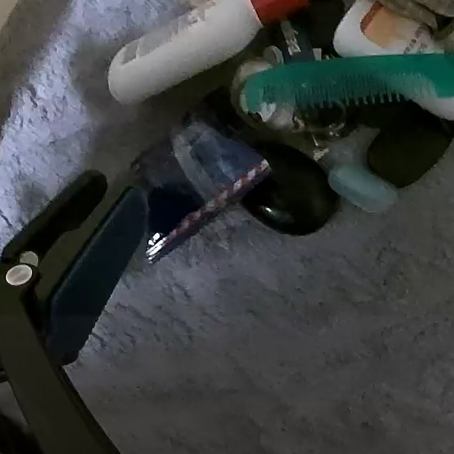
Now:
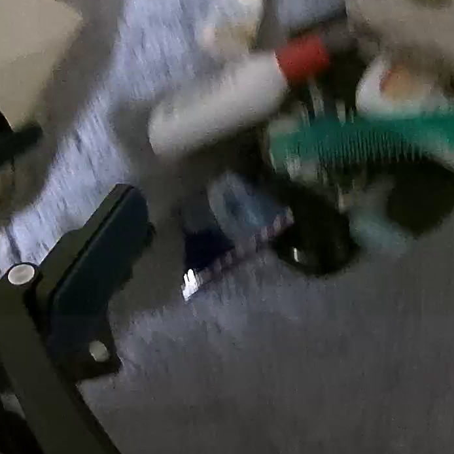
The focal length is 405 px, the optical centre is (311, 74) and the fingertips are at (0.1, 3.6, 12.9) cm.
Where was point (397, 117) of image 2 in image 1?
[379, 59]
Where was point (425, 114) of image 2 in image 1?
[409, 57]
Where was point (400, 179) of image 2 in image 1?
[382, 127]
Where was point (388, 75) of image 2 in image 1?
[369, 15]
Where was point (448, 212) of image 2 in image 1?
[434, 164]
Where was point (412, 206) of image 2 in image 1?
[395, 156]
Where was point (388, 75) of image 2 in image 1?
[370, 15]
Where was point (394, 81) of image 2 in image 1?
[376, 21]
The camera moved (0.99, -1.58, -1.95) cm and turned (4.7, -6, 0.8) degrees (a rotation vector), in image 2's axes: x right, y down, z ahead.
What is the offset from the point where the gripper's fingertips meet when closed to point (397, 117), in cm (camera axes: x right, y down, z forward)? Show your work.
In image 1: (379, 59)
Lens distortion: small
With the camera's turn undone = (379, 59) rotated by (-4.7, 6, -0.8) degrees = (424, 91)
Shift in x = 424 - 397 = 27 px
Pixels from centre = 424 - 311 = 113 px
Depth = (focal length × move right - pixels from centre × move ahead) / shift = (405 × 0.99 - 113 × (-1.95)) / 27 = (400.95 - (-220.35)) / 27 = 621.3 / 27 = 23.0 cm
Right of the camera = (x - centre x) × depth / focal length = (397 - 311) × 23.0 / 405 = 4.9 cm
Down from the camera = (y - centre y) × depth / focal length = (117 - 74) × 23.0 / 405 = 2.4 cm
Offset = (right, down, depth) - fingertips = (4.9, 2.4, 23.0) - (0.1, 3.6, 12.9) = (4.8, -1.2, 10.1) cm
Is that point where the fingertips would close? no
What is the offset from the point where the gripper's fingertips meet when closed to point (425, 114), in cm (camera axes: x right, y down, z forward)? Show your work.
In image 1: (409, 57)
Lens distortion: small
With the camera's turn undone = (409, 57) rotated by (-4.7, 6, -0.8) degrees = (455, 89)
Shift in x = 455 - 425 = 30 px
Pixels from centre = 455 - 311 = 144 px
Depth = (focal length × move right - pixels from centre × move ahead) / shift = (405 × 0.99 - 144 × (-1.95)) / 30 = (400.95 - (-280.8)) / 30 = 681.75 / 30 = 22.7 cm
Right of the camera ≈ 6.6 cm
Down from the camera ≈ 2.3 cm
Offset = (right, down, depth) - fingertips = (6.6, 2.3, 22.7) - (0.1, 3.6, 12.9) = (6.5, -1.3, 9.8) cm
Is that point where the fingertips would close? no
